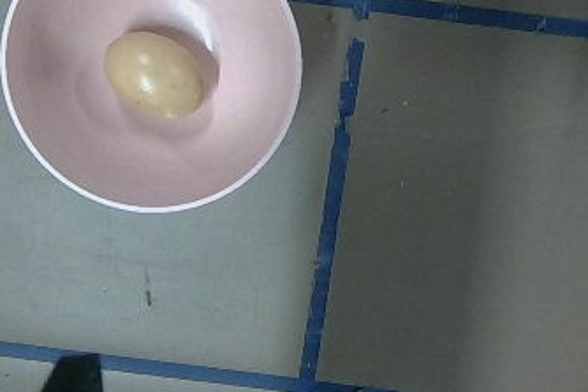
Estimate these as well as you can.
Which direction in the image should the egg at (150, 71) move to be in line with the gripper? Say right or left. right
fingertips short of the egg at (150, 71) after moving the gripper 43 cm forward? no
